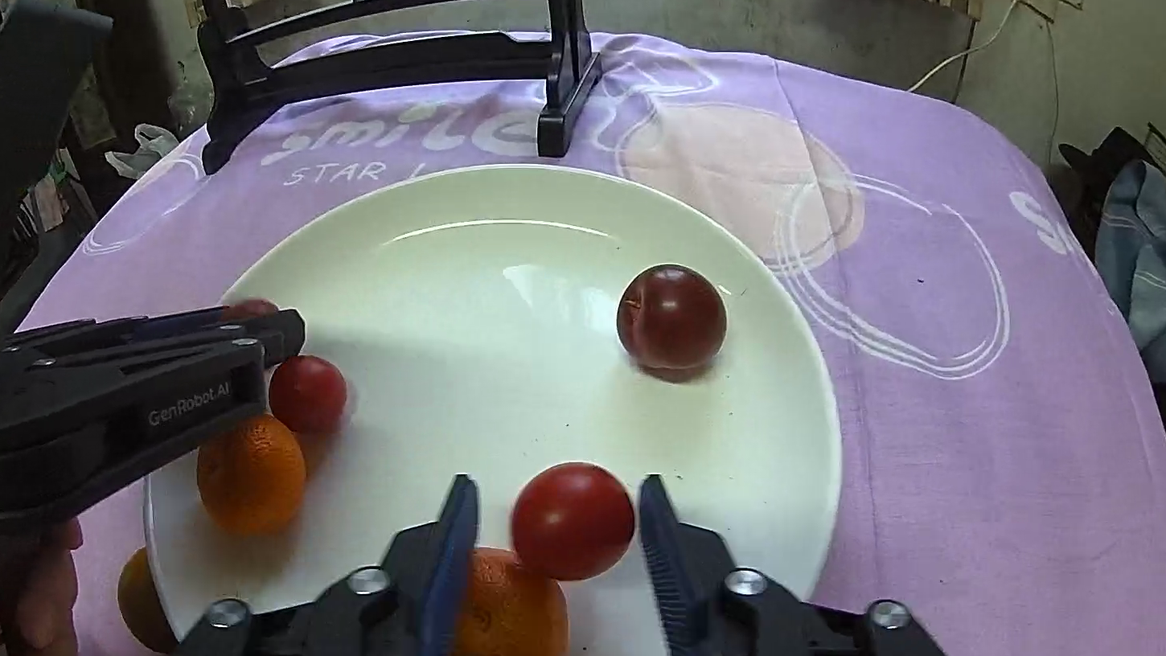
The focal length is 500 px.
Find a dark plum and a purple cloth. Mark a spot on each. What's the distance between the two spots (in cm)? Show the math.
Dark plum: pixel (671, 321), depth ≈ 16.7 cm
Purple cloth: pixel (920, 379), depth ≈ 17.5 cm
Difference in the image plane ≈ 12.2 cm
Depth difference = 17.5 - 16.7 = 0.8 cm
Total distance = sqrt(difference in the image plane^2 + depth difference^2) = sqrt(12.2^2 + 0.8^2) = 12.2 cm
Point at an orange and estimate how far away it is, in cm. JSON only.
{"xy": [506, 629], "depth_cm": 10.5}
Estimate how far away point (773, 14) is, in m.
0.689
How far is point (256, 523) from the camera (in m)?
0.137
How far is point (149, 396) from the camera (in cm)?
8.7
